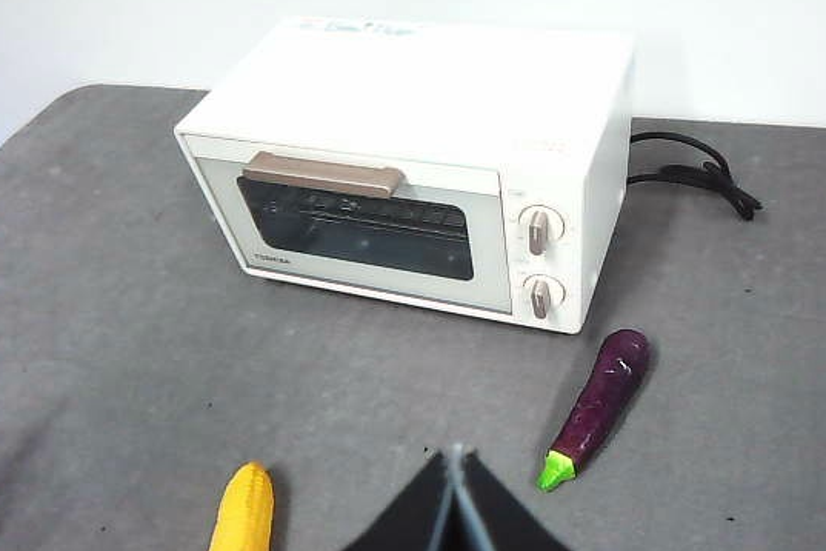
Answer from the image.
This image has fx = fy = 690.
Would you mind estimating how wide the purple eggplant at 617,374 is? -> 35 mm
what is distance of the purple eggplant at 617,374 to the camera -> 578 mm
